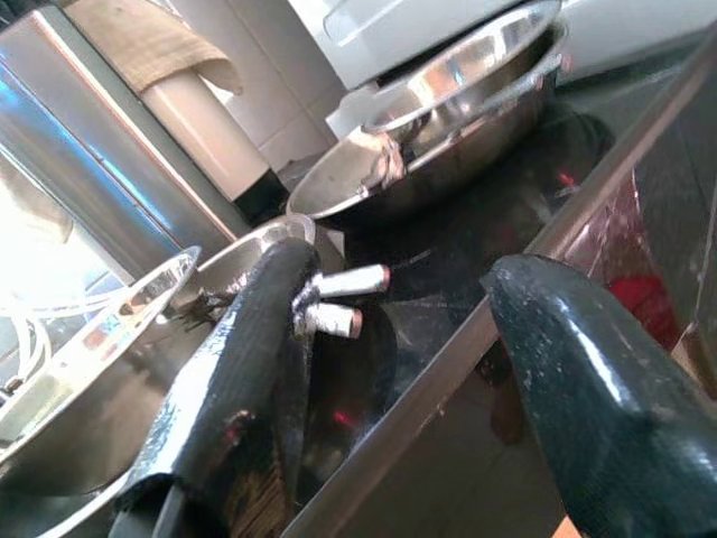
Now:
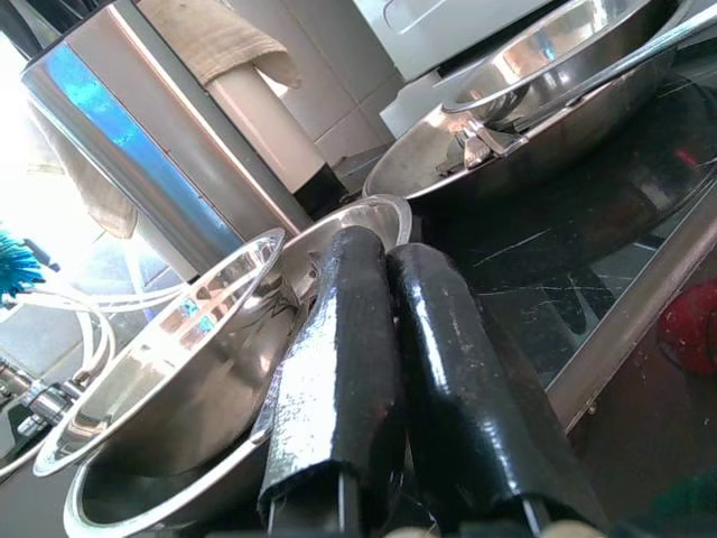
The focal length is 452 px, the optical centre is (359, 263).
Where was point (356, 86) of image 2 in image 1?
[303, 92]
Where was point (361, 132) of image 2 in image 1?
[308, 136]
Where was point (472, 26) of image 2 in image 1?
[406, 42]
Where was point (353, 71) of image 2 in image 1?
[300, 76]
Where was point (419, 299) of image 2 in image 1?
moved
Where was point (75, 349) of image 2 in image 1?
[11, 355]
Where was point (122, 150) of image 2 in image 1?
[53, 158]
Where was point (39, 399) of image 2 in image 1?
out of view
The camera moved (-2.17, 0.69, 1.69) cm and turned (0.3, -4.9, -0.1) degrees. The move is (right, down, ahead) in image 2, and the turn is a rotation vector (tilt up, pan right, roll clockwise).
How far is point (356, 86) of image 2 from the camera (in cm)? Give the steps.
Match in image 1: (303, 92)
Lens distortion: small
Without the rotation = (303, 92) rotated by (-0.3, 4.9, 0.1) degrees = (342, 96)
Parallax in x = 342 - 356 = -14 px
Pixels from centre = 342 - 359 = -17 px
Depth = (focal length * move right - pixels from centre * move ahead) / parallax = (452 * (-2.17) - (-17) * 1.69) / (-14) = (-980.84 - (-28.73)) / (-14) = -952.11 / (-14) = 68.0 cm
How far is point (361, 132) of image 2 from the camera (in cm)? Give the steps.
Match in image 1: (308, 136)
Lens distortion: small
Without the rotation = (308, 136) rotated by (-0.3, 4.9, 0.1) degrees = (347, 139)
Parallax in x = 347 - 361 = -14 px
Pixels from centre = 347 - 359 = -12 px
Depth = (focal length * move right - pixels from centre * move ahead) / parallax = (452 * (-2.17) - (-12) * 1.69) / (-14) = (-980.84 - (-20.28)) / (-14) = -960.56 / (-14) = 68.6 cm
